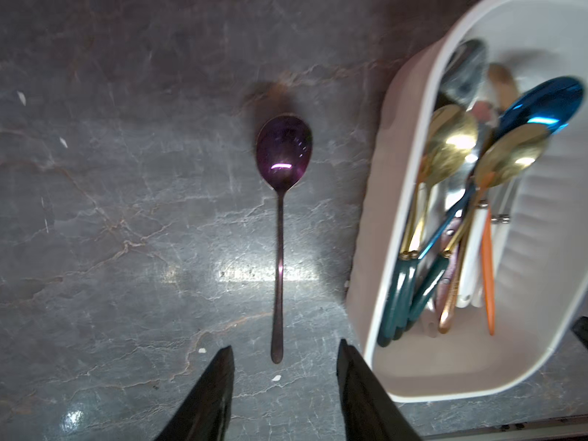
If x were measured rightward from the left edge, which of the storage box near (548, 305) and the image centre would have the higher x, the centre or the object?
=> the object
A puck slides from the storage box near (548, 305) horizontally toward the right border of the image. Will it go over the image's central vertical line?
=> no
